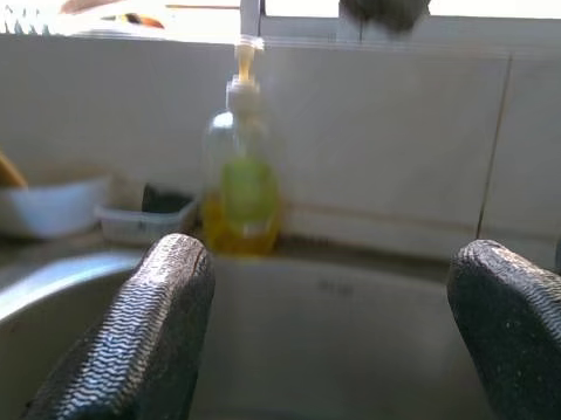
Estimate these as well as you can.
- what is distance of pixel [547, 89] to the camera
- 39.3 centimeters
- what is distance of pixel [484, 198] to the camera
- 43.2 centimeters
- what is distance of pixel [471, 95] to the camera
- 41.1 centimeters
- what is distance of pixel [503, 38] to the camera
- 44.0 centimeters
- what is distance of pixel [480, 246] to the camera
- 9.4 centimeters
